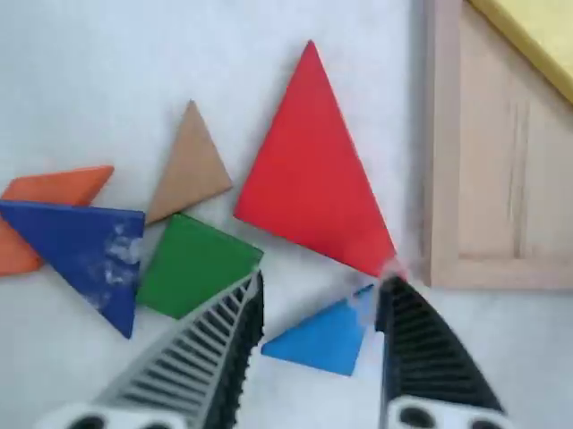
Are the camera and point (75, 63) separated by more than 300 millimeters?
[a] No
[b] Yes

a

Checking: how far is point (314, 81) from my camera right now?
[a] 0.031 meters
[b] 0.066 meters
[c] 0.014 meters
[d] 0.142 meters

d

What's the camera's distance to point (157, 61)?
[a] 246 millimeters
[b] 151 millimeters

b

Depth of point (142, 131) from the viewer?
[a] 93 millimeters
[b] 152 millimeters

b

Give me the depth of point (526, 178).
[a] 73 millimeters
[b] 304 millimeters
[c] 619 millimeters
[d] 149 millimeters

d

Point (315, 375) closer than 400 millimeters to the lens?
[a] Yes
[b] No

a

